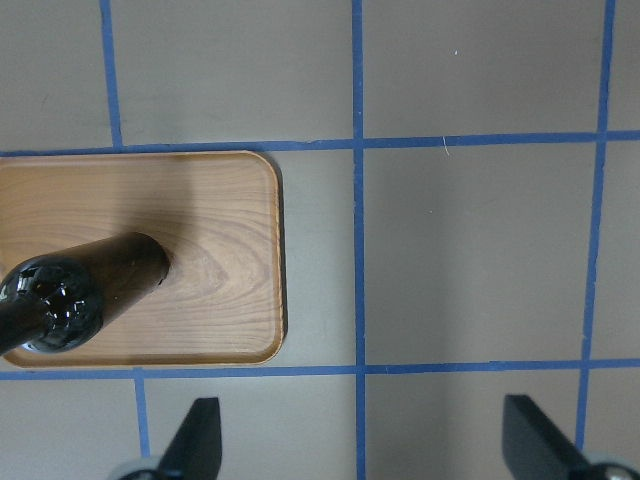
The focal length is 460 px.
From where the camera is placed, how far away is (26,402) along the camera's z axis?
0.513m

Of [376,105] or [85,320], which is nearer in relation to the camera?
[85,320]

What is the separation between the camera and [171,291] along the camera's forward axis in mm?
490

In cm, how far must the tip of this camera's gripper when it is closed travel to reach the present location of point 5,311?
24.0

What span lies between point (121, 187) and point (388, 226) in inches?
10.90

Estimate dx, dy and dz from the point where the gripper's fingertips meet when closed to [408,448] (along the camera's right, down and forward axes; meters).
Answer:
(0.082, 0.175, 0.356)

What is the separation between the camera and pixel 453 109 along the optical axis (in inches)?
18.03

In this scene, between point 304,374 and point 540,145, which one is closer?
point 540,145

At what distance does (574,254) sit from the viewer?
1.572 feet

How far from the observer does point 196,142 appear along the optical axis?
466 mm

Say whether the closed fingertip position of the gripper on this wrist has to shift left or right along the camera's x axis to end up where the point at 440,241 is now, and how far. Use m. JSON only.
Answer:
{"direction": "right", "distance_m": 0.108}

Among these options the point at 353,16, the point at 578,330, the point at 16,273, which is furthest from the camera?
the point at 578,330

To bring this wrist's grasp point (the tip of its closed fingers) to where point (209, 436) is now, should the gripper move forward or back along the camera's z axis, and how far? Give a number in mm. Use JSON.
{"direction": "back", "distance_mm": 26}

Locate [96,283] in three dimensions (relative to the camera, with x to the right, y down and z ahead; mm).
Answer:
(-168, 33, 340)

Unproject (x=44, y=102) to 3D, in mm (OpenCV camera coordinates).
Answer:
(-281, -137, 462)

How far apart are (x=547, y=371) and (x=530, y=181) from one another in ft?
0.678

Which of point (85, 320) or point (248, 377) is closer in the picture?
point (85, 320)

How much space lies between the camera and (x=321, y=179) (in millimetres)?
470

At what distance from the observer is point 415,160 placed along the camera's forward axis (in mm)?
466

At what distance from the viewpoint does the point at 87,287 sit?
1.092 feet

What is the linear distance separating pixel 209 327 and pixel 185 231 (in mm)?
106

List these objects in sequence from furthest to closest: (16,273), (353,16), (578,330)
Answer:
(578,330), (353,16), (16,273)

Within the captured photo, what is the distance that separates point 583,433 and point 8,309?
560 mm

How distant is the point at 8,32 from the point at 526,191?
1.769 ft

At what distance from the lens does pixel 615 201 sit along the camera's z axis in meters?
0.470

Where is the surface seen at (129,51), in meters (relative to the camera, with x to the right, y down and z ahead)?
(-0.191, -0.184, 0.453)

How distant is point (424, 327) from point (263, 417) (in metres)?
0.203
